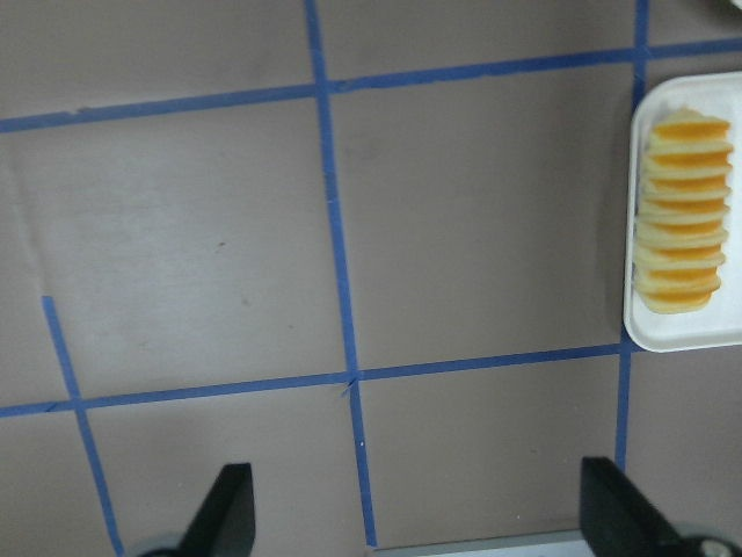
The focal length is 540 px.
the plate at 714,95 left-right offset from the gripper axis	0.246 meters right
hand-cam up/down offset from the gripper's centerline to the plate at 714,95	0.168 meters up
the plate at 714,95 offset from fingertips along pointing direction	0.268 meters
